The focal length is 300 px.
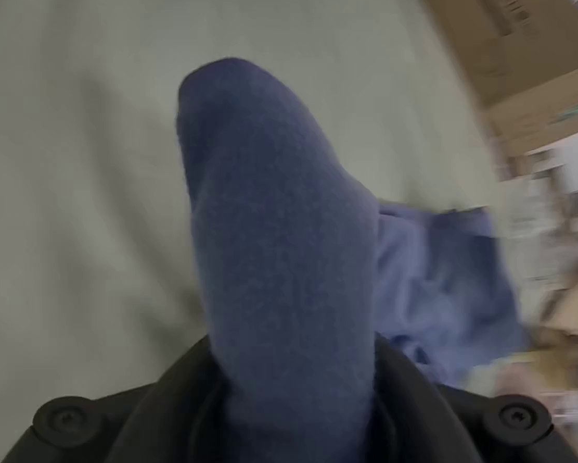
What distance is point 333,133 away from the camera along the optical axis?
219 mm

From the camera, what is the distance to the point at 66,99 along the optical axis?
0.337ft

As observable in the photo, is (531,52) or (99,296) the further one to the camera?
(531,52)

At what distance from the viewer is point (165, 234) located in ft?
0.42

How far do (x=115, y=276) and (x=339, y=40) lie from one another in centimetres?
29.5

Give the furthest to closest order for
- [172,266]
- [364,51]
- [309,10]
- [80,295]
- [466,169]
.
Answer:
1. [466,169]
2. [364,51]
3. [309,10]
4. [172,266]
5. [80,295]

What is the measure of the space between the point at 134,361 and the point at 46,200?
7.8 cm

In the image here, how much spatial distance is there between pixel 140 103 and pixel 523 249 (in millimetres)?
878

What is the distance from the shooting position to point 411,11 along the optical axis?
570 mm

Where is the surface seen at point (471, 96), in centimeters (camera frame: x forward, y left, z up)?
(71.4, -55.4, 38.6)

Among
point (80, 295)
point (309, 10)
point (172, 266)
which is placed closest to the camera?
point (80, 295)

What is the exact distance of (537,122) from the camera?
0.72 metres

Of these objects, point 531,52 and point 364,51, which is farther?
point 531,52

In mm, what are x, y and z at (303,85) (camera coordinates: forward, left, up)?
(207, -11, 112)

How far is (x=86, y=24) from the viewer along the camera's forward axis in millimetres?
106

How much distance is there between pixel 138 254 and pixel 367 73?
285mm

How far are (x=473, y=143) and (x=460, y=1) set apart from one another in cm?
64.6

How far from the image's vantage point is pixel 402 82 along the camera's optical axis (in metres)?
0.35

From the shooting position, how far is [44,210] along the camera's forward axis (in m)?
0.10

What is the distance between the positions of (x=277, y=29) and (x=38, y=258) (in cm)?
22.8

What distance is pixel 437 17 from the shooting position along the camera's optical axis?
2.527 ft

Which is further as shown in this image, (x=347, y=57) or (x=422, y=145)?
(x=422, y=145)

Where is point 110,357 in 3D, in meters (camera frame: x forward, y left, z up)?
(0.105, 0.075, -0.056)
